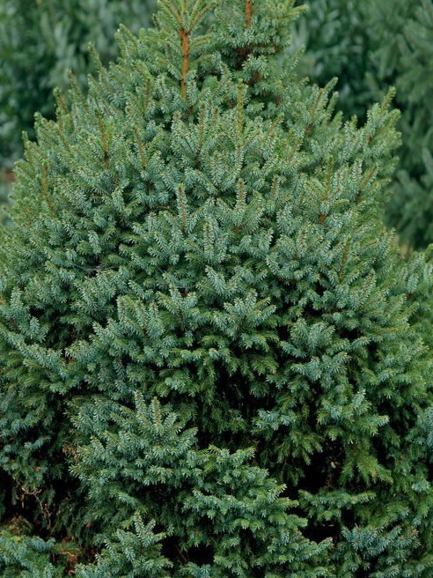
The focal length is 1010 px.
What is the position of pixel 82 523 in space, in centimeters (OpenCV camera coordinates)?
(-46, 79, 346)

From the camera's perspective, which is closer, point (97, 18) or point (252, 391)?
point (252, 391)

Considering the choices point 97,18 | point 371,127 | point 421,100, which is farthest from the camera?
point 97,18

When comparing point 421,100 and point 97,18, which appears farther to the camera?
point 97,18

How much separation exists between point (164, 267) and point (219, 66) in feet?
2.58

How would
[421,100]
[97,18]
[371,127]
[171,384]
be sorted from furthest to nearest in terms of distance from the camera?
[97,18] > [421,100] > [371,127] > [171,384]

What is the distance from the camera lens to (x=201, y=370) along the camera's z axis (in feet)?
10.6

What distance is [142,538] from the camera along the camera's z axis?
125 inches

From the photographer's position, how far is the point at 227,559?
324cm

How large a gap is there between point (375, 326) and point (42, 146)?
144 cm

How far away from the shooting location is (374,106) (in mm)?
3859

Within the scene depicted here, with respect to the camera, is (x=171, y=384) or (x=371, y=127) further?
(x=371, y=127)

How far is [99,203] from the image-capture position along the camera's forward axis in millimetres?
3435

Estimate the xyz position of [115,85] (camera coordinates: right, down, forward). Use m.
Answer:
(-0.38, -0.76, 3.74)

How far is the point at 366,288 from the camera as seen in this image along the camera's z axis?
329 centimetres

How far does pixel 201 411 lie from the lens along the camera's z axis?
3385 millimetres

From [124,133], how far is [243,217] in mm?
556

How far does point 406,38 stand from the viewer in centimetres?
607

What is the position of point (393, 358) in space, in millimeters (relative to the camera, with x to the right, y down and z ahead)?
(580, 225, 3310)

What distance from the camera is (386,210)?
20.3 feet

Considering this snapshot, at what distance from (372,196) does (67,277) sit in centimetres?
113

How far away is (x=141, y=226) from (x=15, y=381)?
0.74 metres

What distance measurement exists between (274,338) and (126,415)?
54 cm
